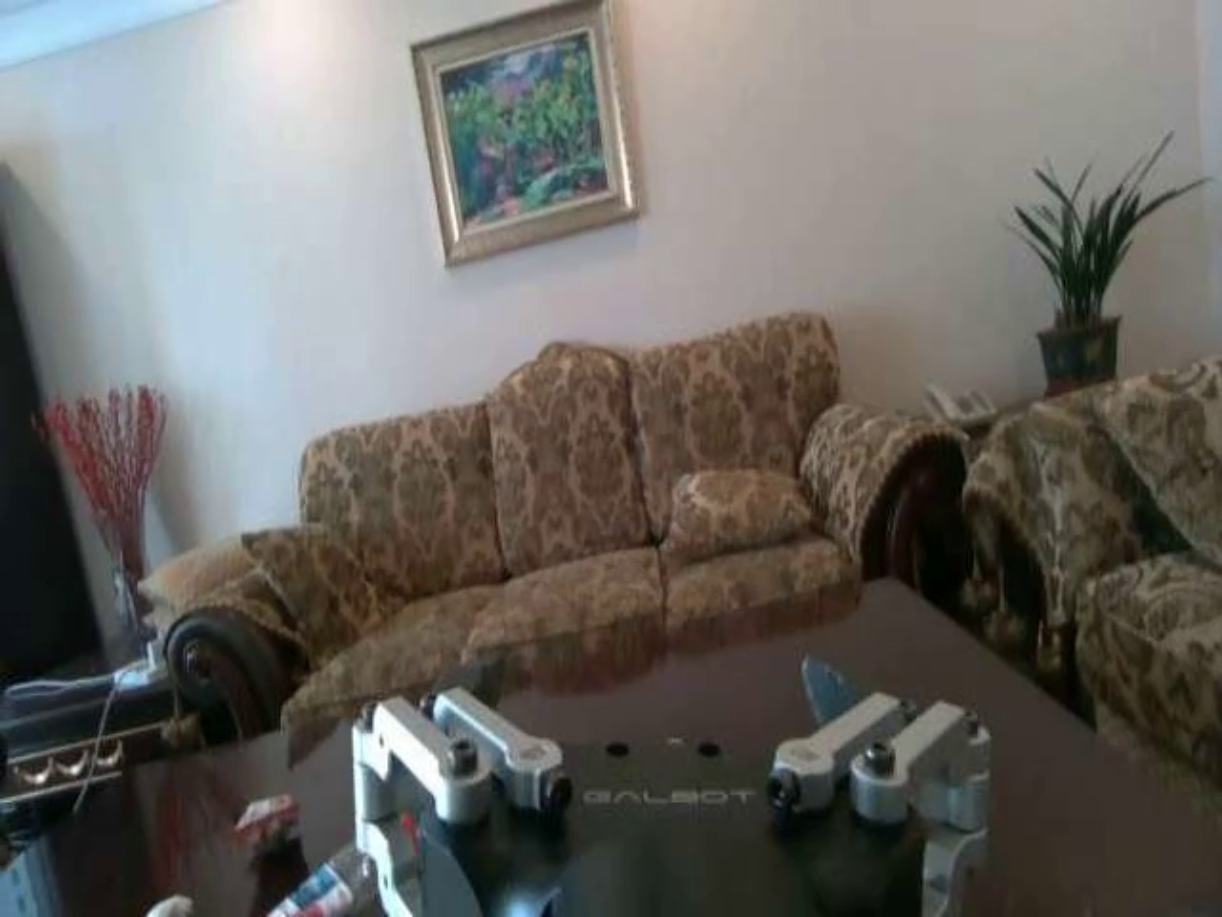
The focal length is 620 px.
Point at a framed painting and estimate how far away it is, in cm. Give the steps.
Pixel: (520, 94)
Edge pixels: (429, 145), (623, 114)
Span in pixels = sqrt((623 - 429)^2 + (145 - 114)^2) = 196 px
True span ≈ 77.1 cm
Depth = focal length * true span / span in pixels = 620 * 77.1 / 196 = 243.9 cm
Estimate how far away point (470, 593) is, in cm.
213.0
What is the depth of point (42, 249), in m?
2.54
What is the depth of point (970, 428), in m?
2.04
